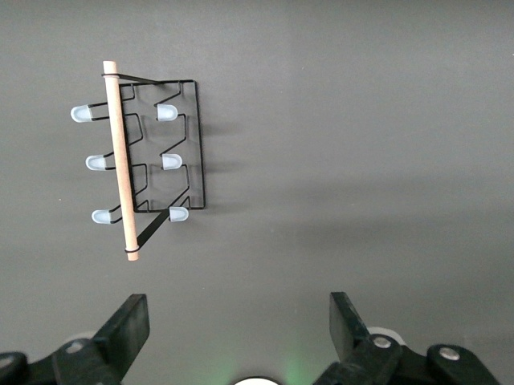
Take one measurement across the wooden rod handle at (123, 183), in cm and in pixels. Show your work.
Actual size ≈ 24.9 cm
Opposite edges: (109, 61), (133, 260)
Size in pixels = √((133 − 109)² + (260 − 61)²) = 200 px
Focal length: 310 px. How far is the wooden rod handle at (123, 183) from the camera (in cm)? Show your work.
Depth = focal length × actual size ÷ size in pixels = 310 × 24.9 ÷ 200 = 38.6 cm
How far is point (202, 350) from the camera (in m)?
0.660
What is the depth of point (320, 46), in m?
0.506
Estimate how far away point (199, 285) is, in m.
0.620
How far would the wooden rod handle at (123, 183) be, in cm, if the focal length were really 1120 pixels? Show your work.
Depth = focal length × actual size ÷ size in pixels = 1120 × 24.9 ÷ 200 = 139.4 cm
